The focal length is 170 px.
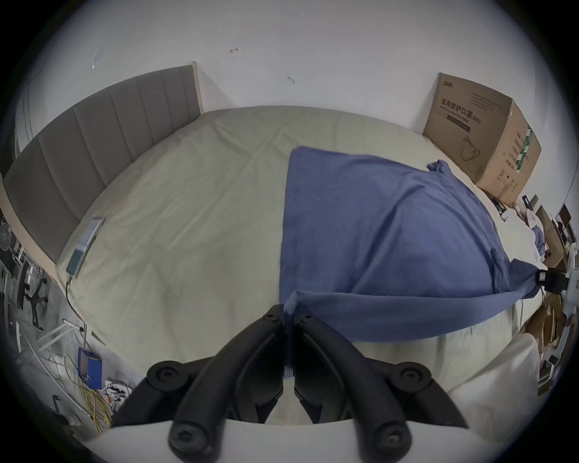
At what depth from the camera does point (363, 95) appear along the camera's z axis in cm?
75.1

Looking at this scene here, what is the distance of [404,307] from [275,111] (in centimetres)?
92.7

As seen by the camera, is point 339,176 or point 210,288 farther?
point 339,176

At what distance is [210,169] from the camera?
35.5 centimetres

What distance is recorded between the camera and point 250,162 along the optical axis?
0.371 metres

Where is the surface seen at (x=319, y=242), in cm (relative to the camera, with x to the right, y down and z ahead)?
(4.1, 1.5, 23.2)

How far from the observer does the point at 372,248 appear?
0.225 metres

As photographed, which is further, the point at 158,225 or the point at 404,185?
the point at 404,185

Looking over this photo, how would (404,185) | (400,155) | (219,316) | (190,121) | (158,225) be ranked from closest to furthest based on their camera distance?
(219,316)
(158,225)
(404,185)
(400,155)
(190,121)

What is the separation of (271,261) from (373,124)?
2.892ft

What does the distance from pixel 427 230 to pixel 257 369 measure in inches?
13.21

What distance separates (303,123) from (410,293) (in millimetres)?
648

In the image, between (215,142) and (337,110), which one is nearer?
(215,142)

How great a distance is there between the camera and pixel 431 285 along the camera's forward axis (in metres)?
0.184

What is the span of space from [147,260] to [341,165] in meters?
0.416

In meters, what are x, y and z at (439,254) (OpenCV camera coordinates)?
(0.256, 0.038, 0.219)

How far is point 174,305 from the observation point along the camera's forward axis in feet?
0.554

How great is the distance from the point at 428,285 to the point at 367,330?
0.149 metres

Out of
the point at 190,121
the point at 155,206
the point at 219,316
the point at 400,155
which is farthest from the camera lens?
the point at 190,121

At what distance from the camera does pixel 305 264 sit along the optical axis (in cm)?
21.0

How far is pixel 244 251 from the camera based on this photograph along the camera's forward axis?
22.4cm

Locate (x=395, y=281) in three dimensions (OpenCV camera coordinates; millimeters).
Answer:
(137, 64, 190)

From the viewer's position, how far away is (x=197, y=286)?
0.188 m
